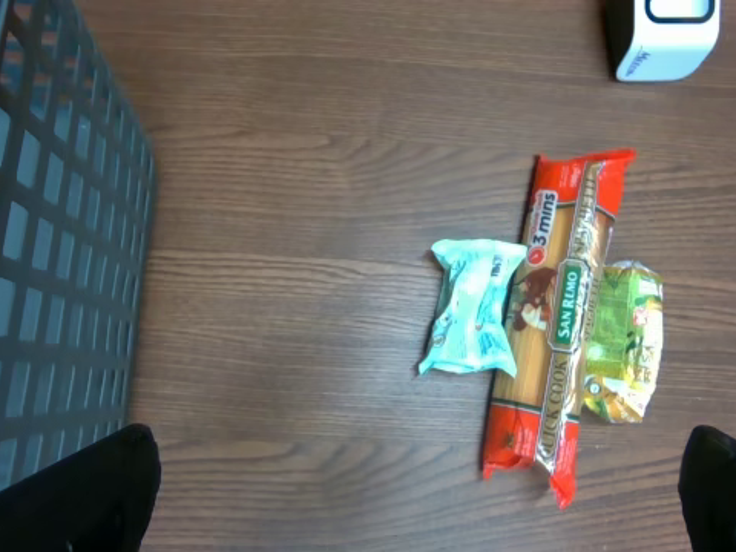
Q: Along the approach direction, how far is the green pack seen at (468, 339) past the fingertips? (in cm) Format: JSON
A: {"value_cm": 28.4}
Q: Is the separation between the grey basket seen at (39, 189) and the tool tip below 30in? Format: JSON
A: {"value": true}
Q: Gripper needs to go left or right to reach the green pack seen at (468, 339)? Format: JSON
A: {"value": "right"}
